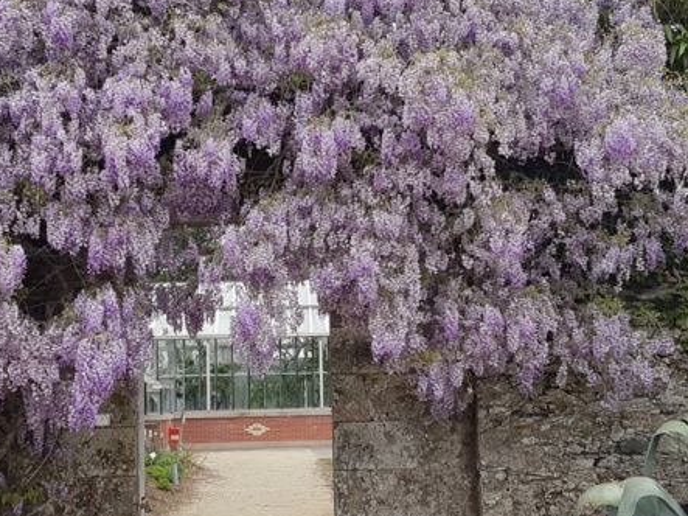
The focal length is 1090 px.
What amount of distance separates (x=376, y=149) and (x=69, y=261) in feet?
6.58

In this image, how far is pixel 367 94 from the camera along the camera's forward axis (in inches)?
246

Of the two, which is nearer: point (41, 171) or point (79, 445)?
point (41, 171)

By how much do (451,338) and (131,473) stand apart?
9.21 feet

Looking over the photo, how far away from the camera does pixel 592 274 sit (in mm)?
7030

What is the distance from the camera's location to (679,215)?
705 cm

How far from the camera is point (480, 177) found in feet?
22.4

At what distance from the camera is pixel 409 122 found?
6.04 meters

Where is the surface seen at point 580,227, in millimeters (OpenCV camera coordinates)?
(1498, -190, 7035)

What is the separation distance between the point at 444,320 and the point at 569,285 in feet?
3.67

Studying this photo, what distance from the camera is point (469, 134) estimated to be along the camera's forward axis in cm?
613

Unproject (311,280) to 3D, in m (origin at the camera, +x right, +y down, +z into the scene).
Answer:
(-0.19, 0.13, 6.26)

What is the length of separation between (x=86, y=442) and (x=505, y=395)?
3066 millimetres

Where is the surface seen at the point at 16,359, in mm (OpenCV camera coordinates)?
(-1788, 555, 5852)

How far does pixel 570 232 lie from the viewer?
707cm

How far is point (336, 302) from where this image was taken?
6414 millimetres

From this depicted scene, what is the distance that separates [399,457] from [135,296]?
2508mm

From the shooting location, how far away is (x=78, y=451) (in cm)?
790

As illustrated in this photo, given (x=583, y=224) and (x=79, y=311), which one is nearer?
(x=79, y=311)

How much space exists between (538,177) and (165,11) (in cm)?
260

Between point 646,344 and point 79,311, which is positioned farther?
point 646,344
